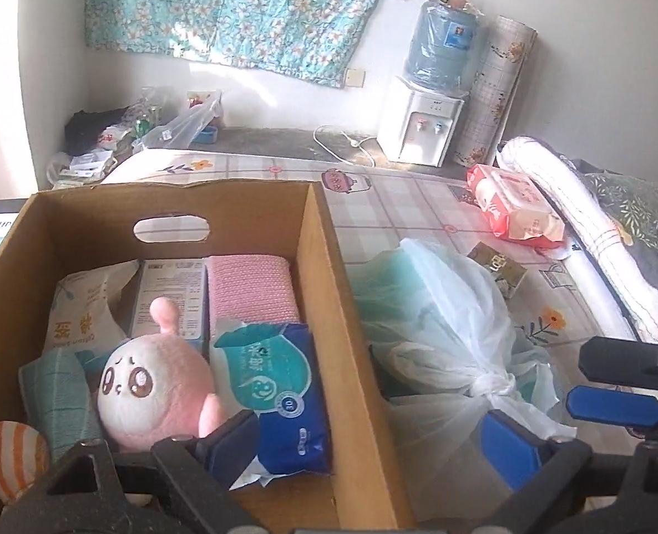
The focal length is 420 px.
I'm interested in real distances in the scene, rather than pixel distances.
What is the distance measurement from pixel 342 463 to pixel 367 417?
0.223ft

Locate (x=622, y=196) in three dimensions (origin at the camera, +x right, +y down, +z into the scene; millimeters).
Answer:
(499, -141, 579)

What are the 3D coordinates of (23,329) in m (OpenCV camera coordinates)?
(-0.270, 0.043, 0.286)

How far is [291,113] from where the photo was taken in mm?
1855

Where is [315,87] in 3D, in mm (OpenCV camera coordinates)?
(-74, -829, 1776)

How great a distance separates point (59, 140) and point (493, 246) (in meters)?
1.64

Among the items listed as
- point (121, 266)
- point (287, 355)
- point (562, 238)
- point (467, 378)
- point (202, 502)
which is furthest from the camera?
point (562, 238)

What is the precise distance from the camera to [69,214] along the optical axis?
348 mm

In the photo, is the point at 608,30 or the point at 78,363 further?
the point at 608,30

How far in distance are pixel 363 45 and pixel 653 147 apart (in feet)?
6.62

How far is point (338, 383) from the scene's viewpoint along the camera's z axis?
266 mm

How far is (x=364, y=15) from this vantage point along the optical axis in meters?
1.55

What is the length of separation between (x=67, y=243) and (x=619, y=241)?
0.70 meters

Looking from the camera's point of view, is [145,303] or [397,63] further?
[397,63]

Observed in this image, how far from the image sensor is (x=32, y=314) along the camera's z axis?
30.6cm

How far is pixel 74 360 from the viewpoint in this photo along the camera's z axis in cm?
27.3

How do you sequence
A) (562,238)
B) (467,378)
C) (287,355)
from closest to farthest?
(467,378)
(287,355)
(562,238)

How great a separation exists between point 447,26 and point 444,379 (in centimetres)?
158.8

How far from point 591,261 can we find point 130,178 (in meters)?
0.71

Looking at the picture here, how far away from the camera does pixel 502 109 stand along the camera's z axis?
1.74 metres

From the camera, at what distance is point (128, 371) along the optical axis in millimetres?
245

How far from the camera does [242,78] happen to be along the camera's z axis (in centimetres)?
169.6

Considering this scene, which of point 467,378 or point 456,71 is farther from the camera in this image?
point 456,71
